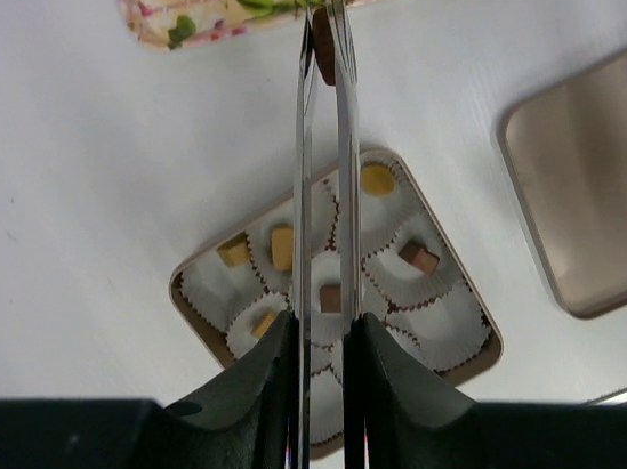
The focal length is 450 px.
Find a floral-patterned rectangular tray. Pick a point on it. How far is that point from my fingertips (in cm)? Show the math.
Where the fingertips would meet: pixel (326, 323), depth ≈ 14.9 cm
Floral-patterned rectangular tray: pixel (165, 19), depth ≈ 30.8 cm
Forward = object depth - fingertip depth = 30.8 - 14.9 = 15.9 cm
Right of the fingertips ≈ -11.6 cm
Down from the fingertips ≈ -19.0 cm
Straight-line distance = √(forward² + right² + down²) = √(15.9² + (-11.6)² + (-19.0)²) = 27.4 cm
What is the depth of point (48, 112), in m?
0.325
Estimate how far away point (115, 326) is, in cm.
37.4
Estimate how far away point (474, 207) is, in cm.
35.0
